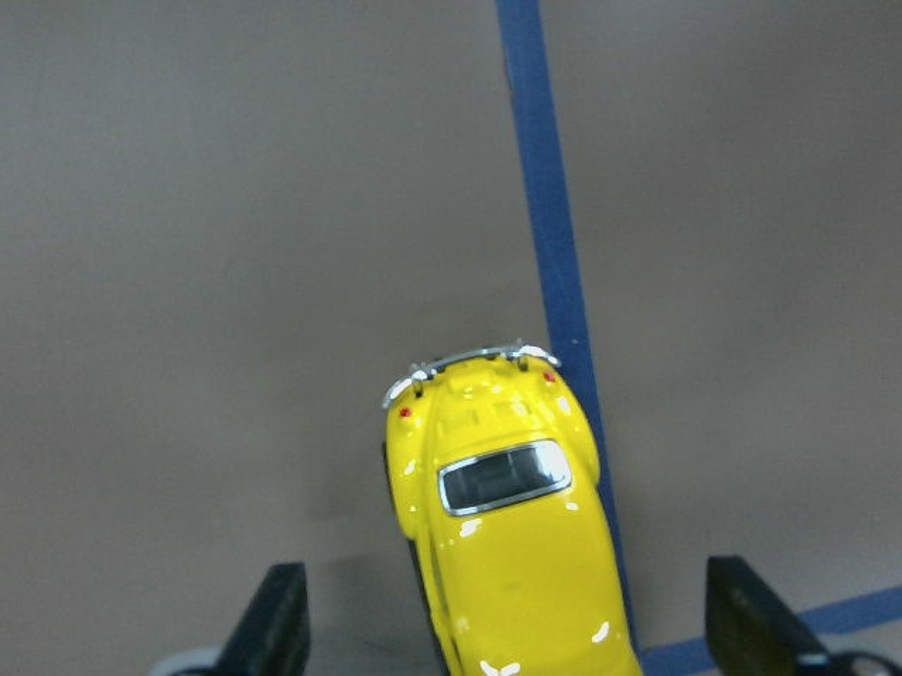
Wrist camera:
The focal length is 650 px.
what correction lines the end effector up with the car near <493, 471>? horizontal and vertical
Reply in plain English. 0.004 m to the left and 0.035 m up to line up with the car near <493, 471>.
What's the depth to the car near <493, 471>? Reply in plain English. About 0.131 m.
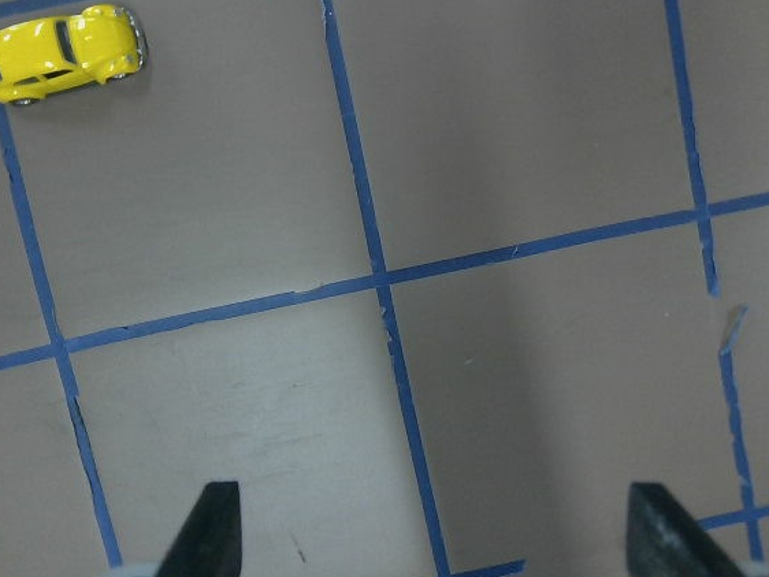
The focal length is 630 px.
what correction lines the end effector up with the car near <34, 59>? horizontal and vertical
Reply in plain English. 0.237 m to the left and 0.167 m up to line up with the car near <34, 59>.
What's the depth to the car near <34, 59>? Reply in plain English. About 0.410 m.
